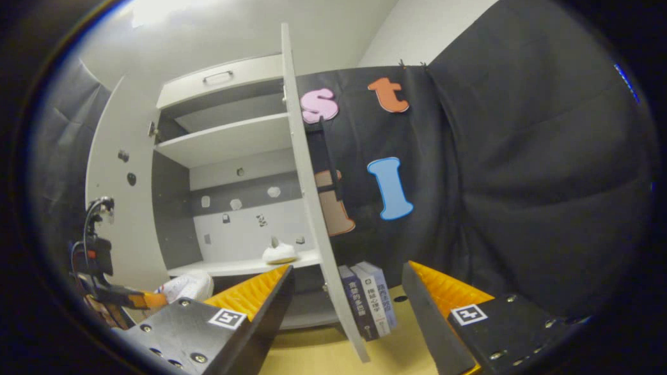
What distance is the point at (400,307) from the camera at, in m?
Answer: That's 0.609 meters.
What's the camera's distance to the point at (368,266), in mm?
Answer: Approximately 592 millimeters.
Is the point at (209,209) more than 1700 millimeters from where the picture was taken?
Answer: No.
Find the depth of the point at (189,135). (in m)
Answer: Close to 0.528 meters.
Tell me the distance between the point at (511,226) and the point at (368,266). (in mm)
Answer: My estimate is 658 millimeters.
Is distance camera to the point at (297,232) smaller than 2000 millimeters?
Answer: Yes.
